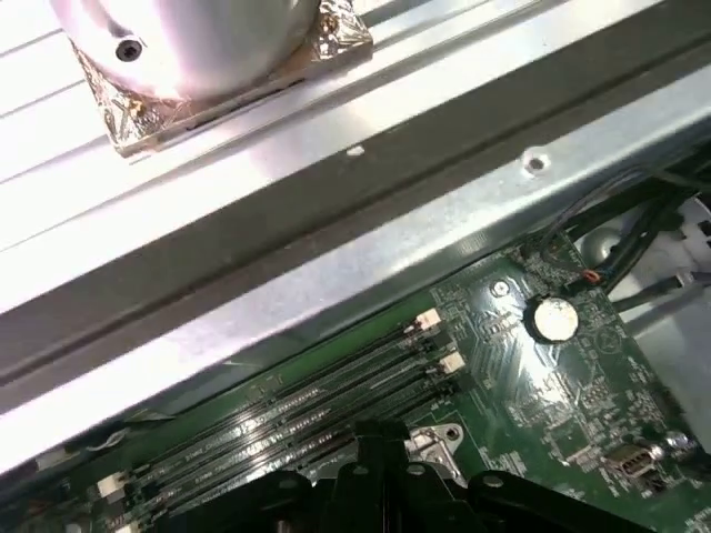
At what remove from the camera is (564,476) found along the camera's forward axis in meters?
0.193

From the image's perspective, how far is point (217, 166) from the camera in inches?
9.75

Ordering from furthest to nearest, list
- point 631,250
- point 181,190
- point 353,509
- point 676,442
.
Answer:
point 181,190 → point 631,250 → point 676,442 → point 353,509

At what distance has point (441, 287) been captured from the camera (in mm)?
211

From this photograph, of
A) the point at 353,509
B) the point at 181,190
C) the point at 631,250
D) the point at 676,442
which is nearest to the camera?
the point at 353,509

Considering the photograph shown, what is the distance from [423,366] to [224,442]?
96 millimetres

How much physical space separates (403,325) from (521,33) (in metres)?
0.184

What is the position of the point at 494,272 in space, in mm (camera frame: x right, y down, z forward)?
(67, 0, 212)

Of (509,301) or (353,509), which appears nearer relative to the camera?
(353,509)

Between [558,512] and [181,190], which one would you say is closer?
[558,512]

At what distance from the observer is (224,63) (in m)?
0.231

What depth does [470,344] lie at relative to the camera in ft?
0.674

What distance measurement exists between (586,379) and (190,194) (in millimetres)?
223

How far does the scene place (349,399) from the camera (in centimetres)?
19.9

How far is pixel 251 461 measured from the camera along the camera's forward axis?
19.5 centimetres

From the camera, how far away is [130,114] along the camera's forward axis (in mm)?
244

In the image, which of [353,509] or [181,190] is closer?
[353,509]

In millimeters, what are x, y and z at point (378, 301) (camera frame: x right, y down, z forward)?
(10, 13, 190)

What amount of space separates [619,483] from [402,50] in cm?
24.9

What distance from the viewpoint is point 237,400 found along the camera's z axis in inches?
7.90

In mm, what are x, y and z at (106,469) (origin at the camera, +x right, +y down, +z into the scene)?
(-112, 89, 196)

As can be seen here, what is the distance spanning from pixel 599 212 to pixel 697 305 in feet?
0.220

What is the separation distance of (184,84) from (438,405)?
0.697 ft
